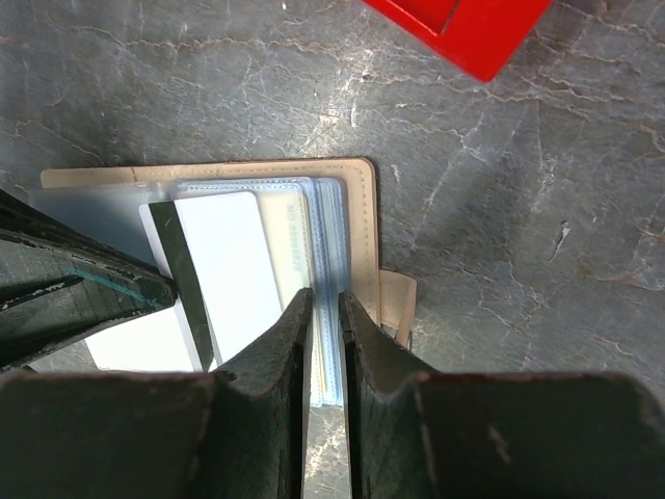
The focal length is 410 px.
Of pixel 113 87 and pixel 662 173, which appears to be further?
pixel 113 87

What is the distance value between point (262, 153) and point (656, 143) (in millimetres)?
122

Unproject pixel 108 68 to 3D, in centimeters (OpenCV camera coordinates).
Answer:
(-8.9, -7.3, 16.1)

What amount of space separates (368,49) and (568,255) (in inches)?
3.58

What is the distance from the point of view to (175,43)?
5.84 inches

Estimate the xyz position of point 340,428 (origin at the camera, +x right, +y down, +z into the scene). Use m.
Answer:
(0.004, 0.080, 0.184)

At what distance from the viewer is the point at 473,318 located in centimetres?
14.6

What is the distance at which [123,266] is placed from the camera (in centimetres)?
15.9

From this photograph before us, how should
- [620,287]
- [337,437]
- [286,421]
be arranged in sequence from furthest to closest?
[337,437] > [620,287] > [286,421]

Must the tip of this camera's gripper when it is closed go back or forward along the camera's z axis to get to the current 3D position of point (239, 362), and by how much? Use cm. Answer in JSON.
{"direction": "back", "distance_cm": 6.6}

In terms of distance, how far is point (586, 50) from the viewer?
0.110 meters

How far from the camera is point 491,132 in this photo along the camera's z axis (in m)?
0.124

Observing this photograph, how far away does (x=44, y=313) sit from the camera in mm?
153

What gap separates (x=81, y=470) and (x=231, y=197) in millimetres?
127

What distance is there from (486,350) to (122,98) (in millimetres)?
173

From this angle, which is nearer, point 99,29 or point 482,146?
point 482,146

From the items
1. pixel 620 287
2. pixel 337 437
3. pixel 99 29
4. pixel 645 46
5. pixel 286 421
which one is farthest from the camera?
pixel 337 437

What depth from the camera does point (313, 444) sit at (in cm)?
19.2

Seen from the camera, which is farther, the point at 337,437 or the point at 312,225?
the point at 337,437

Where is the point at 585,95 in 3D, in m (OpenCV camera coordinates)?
(0.071, -0.044, 0.113)

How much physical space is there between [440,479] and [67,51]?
0.669ft

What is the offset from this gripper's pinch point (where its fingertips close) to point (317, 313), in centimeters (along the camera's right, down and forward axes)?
(-0.3, 0.6, 0.5)

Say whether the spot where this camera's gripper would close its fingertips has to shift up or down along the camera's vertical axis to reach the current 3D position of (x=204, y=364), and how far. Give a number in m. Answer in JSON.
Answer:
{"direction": "down", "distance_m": 0.033}

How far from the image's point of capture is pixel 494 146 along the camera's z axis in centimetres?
12.5

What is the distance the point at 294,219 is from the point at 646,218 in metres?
0.109

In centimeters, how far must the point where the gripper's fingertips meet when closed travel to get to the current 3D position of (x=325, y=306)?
0.5

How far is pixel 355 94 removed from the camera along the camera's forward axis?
0.133m
